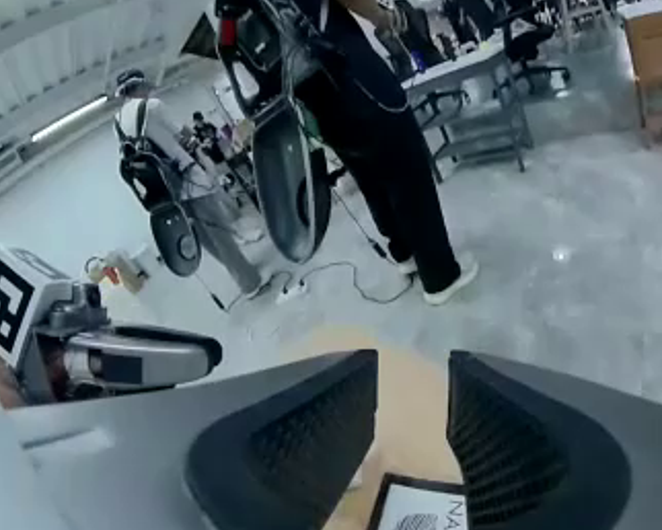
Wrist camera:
In this image, the depth of the surface at <619, 50> is roughly 1.57 meters.
The surface at <126, 253> lies at a distance from the surface at <268, 319> of about 4.65 meters.
The distance between the lens and the surface at <268, 319> is 2.07 meters.
